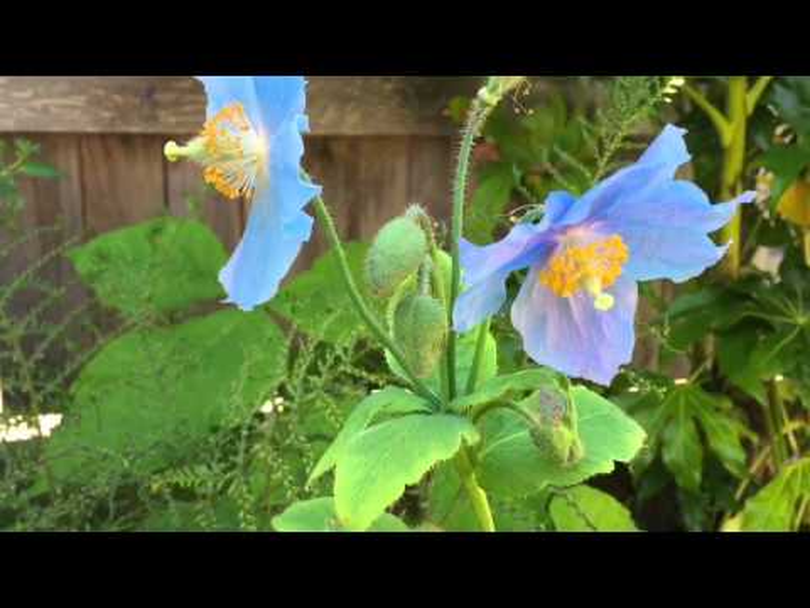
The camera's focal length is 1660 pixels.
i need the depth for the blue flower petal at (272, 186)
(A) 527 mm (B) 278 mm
(A)
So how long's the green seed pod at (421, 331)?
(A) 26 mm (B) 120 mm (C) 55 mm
(A)
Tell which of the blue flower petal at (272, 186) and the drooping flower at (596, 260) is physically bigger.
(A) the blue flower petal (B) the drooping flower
(B)
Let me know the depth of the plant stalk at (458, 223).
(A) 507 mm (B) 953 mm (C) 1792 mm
(A)
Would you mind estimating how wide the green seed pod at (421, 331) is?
16 mm
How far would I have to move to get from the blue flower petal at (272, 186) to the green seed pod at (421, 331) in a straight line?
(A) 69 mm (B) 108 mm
(A)
